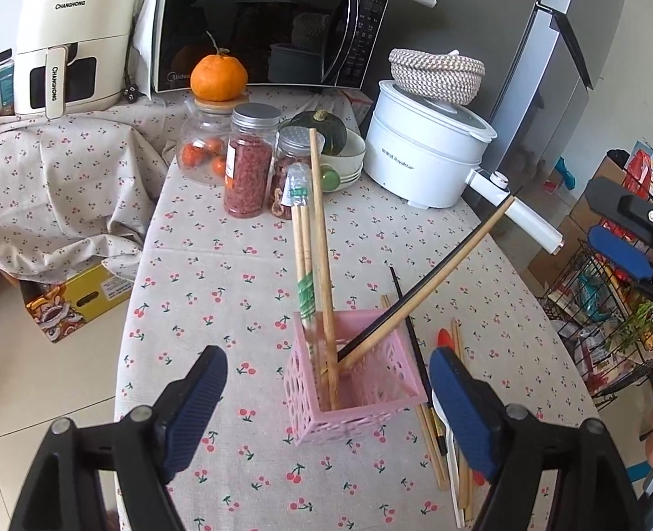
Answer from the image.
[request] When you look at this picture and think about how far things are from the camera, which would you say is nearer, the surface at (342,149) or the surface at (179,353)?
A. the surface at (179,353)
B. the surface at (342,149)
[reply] A.
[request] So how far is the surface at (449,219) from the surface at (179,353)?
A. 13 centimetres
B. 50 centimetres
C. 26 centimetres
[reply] B.
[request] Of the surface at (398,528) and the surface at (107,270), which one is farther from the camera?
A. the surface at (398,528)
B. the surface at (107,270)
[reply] B.
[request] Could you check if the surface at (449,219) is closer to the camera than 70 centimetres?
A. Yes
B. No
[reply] A.
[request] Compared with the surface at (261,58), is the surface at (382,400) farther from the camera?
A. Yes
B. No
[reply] B.
